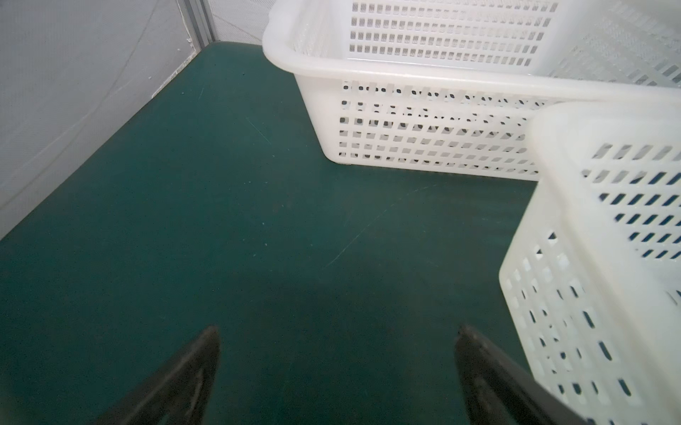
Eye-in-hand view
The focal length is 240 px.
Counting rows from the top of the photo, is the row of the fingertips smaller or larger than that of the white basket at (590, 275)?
larger

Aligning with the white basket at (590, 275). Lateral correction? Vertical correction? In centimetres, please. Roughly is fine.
right 7 cm / up 4 cm

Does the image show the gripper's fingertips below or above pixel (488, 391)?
above

